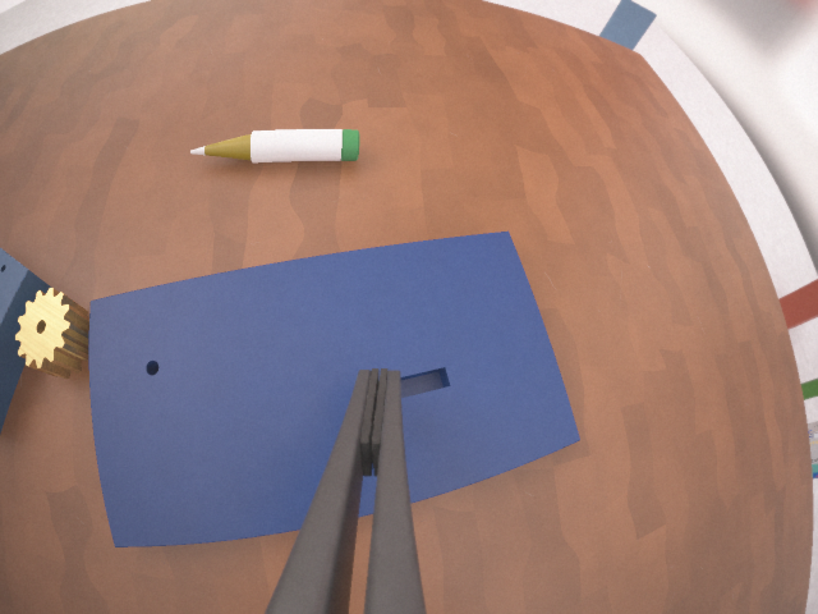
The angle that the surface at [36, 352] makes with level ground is 1°.
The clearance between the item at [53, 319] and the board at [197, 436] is 0.2 in.
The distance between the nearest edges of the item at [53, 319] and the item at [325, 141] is 4.1 in.
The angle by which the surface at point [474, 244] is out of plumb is 90°.
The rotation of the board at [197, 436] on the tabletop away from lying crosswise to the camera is 15°.
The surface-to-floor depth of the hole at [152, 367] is 0.4 in.
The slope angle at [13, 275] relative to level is 0°.
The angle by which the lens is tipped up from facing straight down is 24°.
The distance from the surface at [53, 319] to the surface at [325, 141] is 6.6 in.
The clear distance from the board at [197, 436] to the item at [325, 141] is 2.4 in.
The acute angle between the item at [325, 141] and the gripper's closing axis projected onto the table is 7°.
